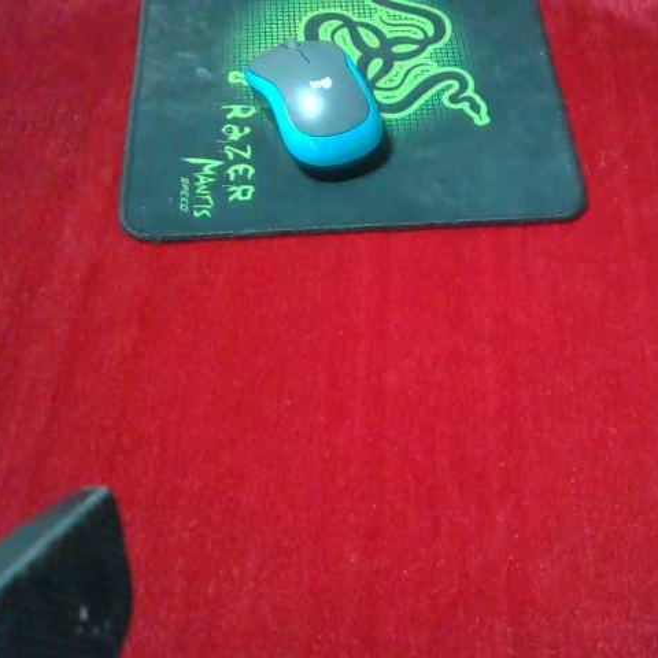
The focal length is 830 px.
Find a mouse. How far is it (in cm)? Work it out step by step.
Pixel: (318, 96)
Edge pixels: (278, 126), (362, 77)
Size in pixels = sqrt((362 - 278)**2 + (126 - 77)**2) = 97 px
Real size ~ 5.3 cm
Depth = focal length * real size / size in pixels = 830 * 5.3 / 97 = 45.4 cm
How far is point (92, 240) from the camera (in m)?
0.421
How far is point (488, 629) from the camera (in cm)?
33.2
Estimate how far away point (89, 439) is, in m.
0.365
